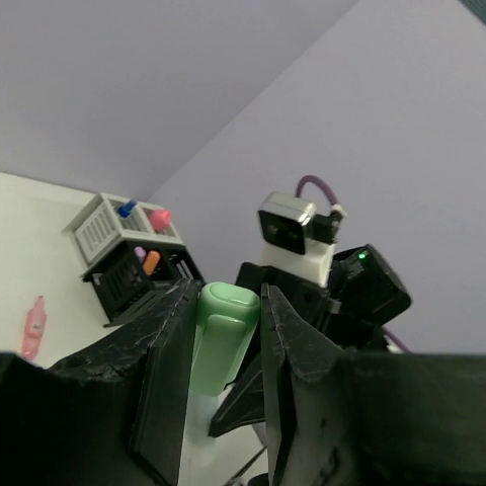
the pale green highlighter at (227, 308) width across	18 mm
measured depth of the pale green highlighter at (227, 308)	130 mm
